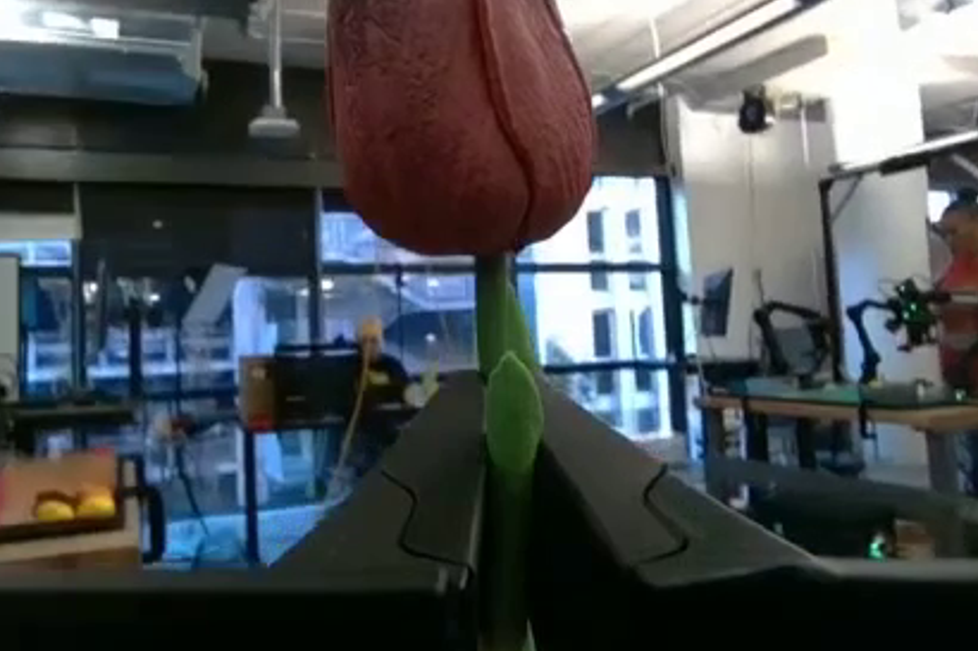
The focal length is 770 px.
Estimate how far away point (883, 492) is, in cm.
268.9
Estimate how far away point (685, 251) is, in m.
5.09
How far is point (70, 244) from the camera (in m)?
4.28
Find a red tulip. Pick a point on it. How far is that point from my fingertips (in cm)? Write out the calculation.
Where the fingertips would meet: pixel (508, 407), depth ≈ 10.9 cm
Red tulip: pixel (456, 84), depth ≈ 9.6 cm
Ahead = object depth - fingertip depth = 9.6 - 10.9 = -1.3 cm
Right of the fingertips ≈ -0.8 cm
Down from the fingertips ≈ -4.2 cm
Straight-line distance = √(ahead² + right² + down²) = √((-1.3)² + (-0.8)² + (-4.2)²) = 4.5 cm
